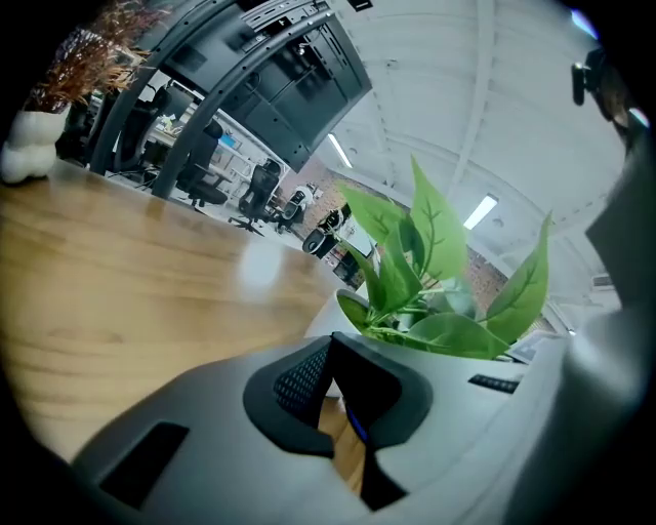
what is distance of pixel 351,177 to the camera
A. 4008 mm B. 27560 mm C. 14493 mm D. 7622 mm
A
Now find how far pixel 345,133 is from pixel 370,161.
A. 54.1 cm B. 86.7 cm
B
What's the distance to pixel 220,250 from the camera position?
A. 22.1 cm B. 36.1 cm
A
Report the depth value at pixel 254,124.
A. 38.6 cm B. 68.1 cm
A
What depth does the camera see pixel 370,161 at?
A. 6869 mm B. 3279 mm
B
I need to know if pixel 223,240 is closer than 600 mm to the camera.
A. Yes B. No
A
